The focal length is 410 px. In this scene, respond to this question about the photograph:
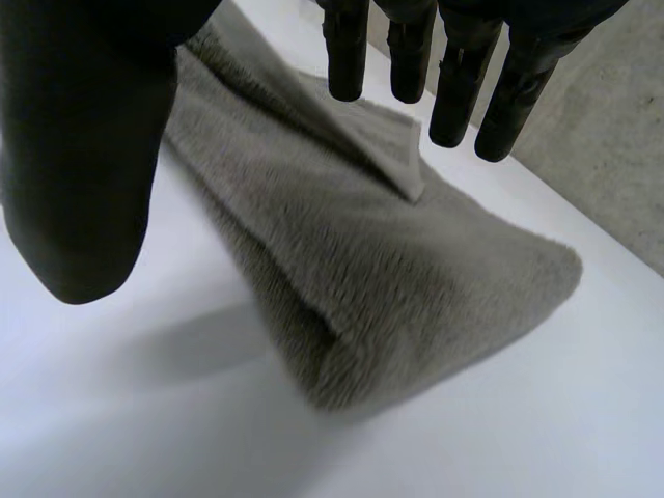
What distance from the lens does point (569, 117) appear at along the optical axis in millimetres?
569

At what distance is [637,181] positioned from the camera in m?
0.524

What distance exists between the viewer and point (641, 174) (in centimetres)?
52.0

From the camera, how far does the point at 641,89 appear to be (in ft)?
1.668

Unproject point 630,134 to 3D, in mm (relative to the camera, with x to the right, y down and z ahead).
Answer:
(390, -144, 522)

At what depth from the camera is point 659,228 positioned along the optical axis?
1.690ft

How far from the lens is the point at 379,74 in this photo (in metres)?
0.626

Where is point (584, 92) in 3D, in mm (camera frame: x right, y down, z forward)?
(349, -208, 551)

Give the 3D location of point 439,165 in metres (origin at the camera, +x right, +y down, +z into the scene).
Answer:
(0.117, -0.084, 0.429)

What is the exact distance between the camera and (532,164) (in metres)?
0.610

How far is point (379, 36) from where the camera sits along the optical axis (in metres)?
0.767

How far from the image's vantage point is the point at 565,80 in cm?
56.4
